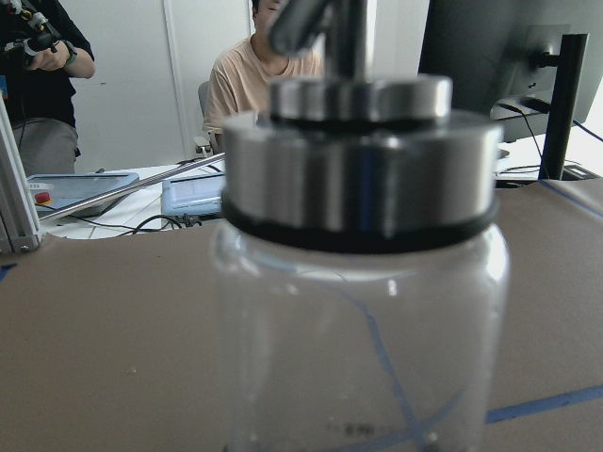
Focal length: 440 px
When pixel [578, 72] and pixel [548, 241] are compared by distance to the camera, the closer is pixel [548, 241].
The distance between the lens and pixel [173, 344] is 16 inches.
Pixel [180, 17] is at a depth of 87 inches.
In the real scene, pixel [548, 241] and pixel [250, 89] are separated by 55 inches, point to point.
